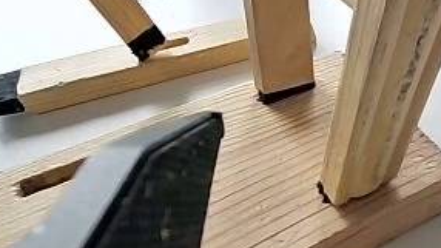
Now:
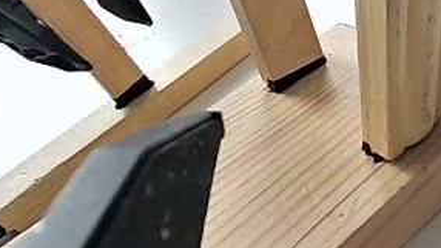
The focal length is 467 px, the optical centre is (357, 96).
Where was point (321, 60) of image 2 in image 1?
[310, 85]
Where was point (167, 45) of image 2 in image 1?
[183, 6]
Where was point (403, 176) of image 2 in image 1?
[340, 222]
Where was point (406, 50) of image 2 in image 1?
[368, 134]
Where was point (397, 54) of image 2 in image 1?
[360, 135]
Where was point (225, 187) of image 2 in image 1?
hidden
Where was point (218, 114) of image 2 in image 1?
on the gripper
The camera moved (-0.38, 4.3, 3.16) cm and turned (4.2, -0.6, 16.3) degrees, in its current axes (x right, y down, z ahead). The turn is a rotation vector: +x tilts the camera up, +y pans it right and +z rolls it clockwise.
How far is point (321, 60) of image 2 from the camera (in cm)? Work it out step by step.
Match in image 1: (310, 85)
Lens distortion: small
Without the rotation = (310, 85) rotated by (-4.2, 0.6, -16.3) degrees = (318, 132)
Parallax in y = 132 - 60 = 72 px
Pixels from centre = 132 - 96 = 36 px
Depth = (focal length * move down - pixels from centre * move ahead) / parallax = (467 * 4.3 - 36 * 3.16) / 72 = (2008.1 - 113.76) / 72 = 1894.34 / 72 = 26.3 cm
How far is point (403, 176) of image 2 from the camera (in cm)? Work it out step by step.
Match in image 1: (340, 222)
Lens distortion: small
Without the rotation = (340, 222) rotated by (-4.2, 0.6, -16.3) degrees = (386, 258)
Parallax in y = 258 - 176 = 82 px
Pixels from centre = 258 - 96 = 162 px
Depth = (focal length * move down - pixels from centre * move ahead) / parallax = (467 * 4.3 - 162 * 3.16) / 82 = (2008.1 - 511.92) / 82 = 1496.18 / 82 = 18.2 cm
